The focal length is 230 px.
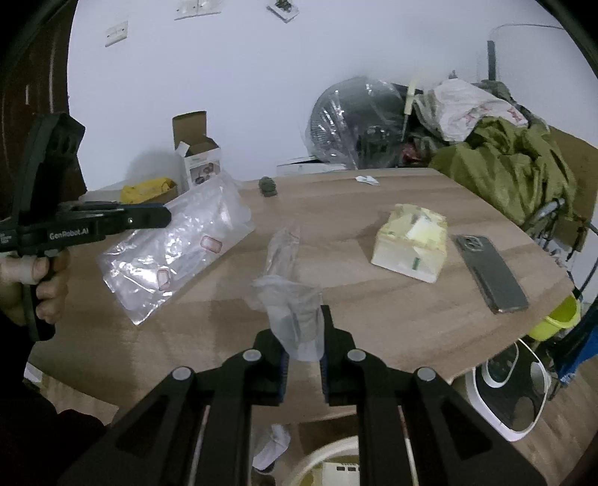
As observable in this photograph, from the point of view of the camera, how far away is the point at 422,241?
248 mm

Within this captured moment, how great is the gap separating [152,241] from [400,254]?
270 mm

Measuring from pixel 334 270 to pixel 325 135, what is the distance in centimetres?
65.0

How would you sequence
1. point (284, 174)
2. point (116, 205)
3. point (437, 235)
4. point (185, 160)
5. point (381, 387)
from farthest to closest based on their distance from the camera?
1. point (284, 174)
2. point (185, 160)
3. point (437, 235)
4. point (116, 205)
5. point (381, 387)

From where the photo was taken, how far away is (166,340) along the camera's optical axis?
0.700 feet

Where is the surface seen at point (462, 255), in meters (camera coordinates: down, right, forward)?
(0.008, 0.249, 0.294)

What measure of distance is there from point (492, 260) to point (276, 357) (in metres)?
0.357

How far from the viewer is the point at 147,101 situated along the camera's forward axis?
1.667 feet

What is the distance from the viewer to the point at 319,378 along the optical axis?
0.601ft

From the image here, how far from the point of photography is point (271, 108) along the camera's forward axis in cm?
70.7

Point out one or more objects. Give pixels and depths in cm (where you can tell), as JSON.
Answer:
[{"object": "crumpled transparent plastic wrapper", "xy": [288, 284]}, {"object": "yellow tissue pack", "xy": [411, 243], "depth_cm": 25.0}, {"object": "light wooden table", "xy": [374, 318], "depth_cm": 23.2}, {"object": "grey phone", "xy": [492, 273], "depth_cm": 24.3}]

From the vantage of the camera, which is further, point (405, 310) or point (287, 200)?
point (287, 200)

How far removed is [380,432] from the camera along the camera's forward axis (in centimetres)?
4.2

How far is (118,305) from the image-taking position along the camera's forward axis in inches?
9.87

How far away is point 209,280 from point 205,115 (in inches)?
16.39

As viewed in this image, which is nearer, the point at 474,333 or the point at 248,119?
the point at 474,333

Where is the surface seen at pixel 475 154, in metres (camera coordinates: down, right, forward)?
(-0.291, 0.527, 0.504)

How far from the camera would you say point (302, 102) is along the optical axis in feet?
2.380
